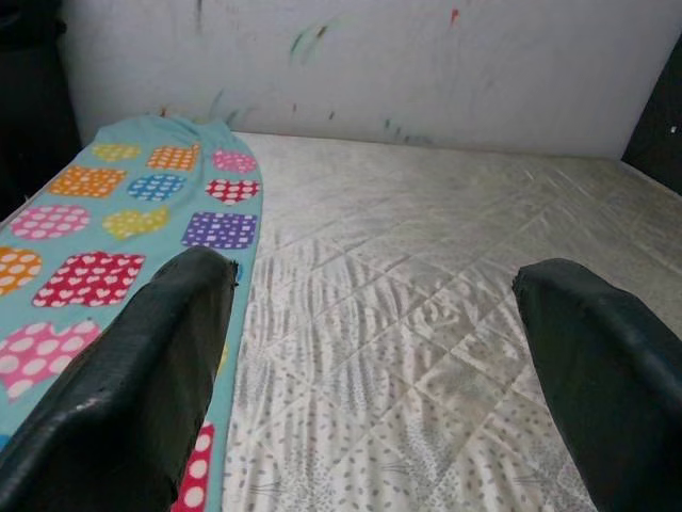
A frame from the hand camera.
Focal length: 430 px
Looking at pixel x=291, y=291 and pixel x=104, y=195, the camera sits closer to pixel x=291, y=291.
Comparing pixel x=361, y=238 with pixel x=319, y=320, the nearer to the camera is pixel x=319, y=320.
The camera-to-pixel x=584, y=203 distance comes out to 115.4 cm.
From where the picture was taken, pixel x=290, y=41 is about 124.2 cm away.
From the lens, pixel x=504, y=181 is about 121.8 cm away.
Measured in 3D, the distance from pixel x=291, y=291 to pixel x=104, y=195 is 49.0 cm.
